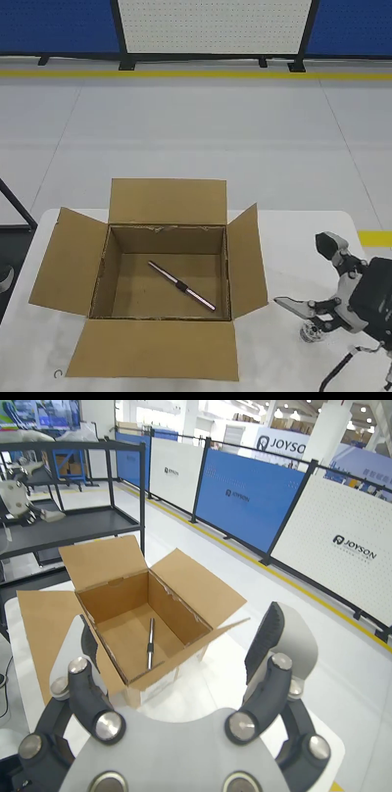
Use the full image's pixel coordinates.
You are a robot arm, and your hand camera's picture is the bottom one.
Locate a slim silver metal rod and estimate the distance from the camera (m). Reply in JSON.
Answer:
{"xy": [150, 644], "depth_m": 0.532}

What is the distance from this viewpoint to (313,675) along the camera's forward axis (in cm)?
132.9

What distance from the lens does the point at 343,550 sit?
1.88 metres

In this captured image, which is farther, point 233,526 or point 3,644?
point 233,526

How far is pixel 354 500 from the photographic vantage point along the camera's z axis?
1.68 metres

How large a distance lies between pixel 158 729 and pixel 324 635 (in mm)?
2026

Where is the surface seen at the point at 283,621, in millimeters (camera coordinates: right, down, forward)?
(43, 13, 89)

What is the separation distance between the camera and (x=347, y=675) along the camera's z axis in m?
1.40

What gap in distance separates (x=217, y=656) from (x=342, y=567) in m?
2.09

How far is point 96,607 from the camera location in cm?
51.9

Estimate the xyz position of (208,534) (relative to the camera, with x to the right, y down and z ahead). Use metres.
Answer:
(0.188, -0.928, 2.762)

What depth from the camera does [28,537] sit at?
66.2 centimetres

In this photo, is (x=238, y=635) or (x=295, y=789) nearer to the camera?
(x=295, y=789)

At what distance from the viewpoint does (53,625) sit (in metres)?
0.34

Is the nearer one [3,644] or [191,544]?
[3,644]

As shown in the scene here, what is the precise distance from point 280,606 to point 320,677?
1.61 meters

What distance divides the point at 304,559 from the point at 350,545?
449mm

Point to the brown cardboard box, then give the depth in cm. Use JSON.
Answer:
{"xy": [119, 600], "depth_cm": 56.8}

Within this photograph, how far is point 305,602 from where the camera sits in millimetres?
1971
